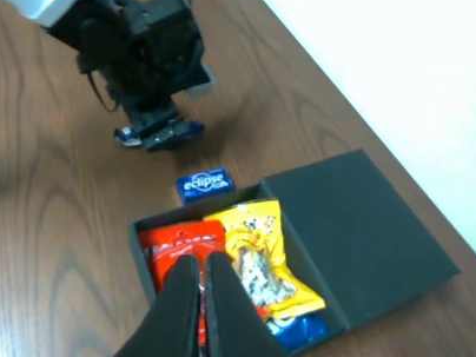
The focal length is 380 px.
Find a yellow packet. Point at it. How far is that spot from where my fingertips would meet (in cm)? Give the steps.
Where the fingertips would meet: at (196, 283), depth ≈ 9.5 cm
Yellow packet: at (279, 293), depth ≈ 43.8 cm
Forward = object depth - fingertip depth = 43.8 - 9.5 = 34.3 cm
Right of the fingertips ≈ 9.6 cm
Down from the fingertips ≈ 13.9 cm
Total distance = √(forward² + right² + down²) = √(34.3² + 9.6² + 13.9²) = 38.2 cm
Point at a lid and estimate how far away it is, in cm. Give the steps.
Location: (382, 262)
Opposite edges: (321, 162), (404, 302)
Size in pixels = √((404 - 321)² + (302 - 162)²) = 163 px
True size ≈ 19.8 cm
Depth = focal length · true size / size in pixels = 380 · 19.8 / 163 = 46.2 cm
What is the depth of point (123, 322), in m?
0.46
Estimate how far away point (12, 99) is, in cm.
65.0
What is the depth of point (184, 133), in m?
0.53
